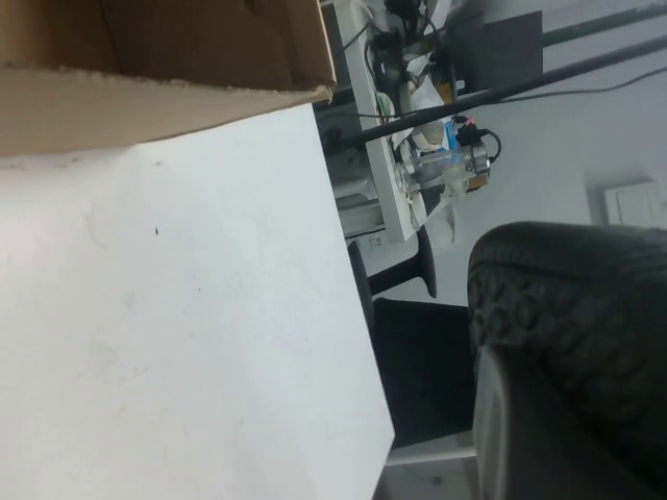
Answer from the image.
> Calculate the distance from the ridged sole @ (583, 333) to the surface at (380, 279). Answer in a sentence.
It comes to 171.4 centimetres.
> Calculate the distance from the surface at (525, 118) to the surface at (62, 382). Answer in a sentence.
It comes to 282.7 centimetres.
> Calculate the distance from the surface at (519, 317) to the surface at (479, 47). Answer in a sentence.
It comes to 218.4 centimetres.
> Calculate the distance from the surface at (352, 340) to the surface at (21, 209). Answer in a sentence.
It comes to 49.7 centimetres.
> In this photo, does the surface at (62, 382) lie less than 50 centimetres from the point the shot was taken from?
Yep.
> From this vantage point, how far off is the surface at (519, 317)? Tell me briefly.
Depth: 10.9 centimetres.
> Taking 18 centimetres as the threshold, is the ridged sole @ (583, 333) beyond it from the camera?
Nope.
